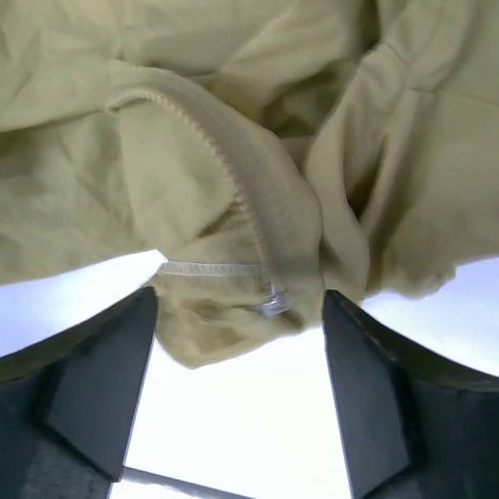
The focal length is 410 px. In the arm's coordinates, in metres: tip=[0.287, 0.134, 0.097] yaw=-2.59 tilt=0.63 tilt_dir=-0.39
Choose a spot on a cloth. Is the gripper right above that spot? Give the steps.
Cloth: at (298, 148)
Going straight down, the gripper lands at: (262, 273)
Offset right in the image ~ 0.006 m
Offset up in the image ~ 0.048 m
Image right, in the arm's axes = (cos(yaw), sin(yaw)) = (cos(-2.59), sin(-2.59)) = (-0.852, -0.524)
Image up, in the arm's axes = (-sin(yaw), cos(yaw)) = (0.524, -0.852)
Move = offset right * image right + offset up * image up = 0.006 * (-0.852, -0.524) + 0.048 * (0.524, -0.852) = (0.020, -0.044) m
Goal = tip + move = (0.287, 0.134) + (0.020, -0.044) = (0.307, 0.090) m
Distance to move = sqrt(0.020**2 + (-0.044)**2) = 0.048 m
Lined up (within 0.02 m)? 0.048 >= 0.02, so no
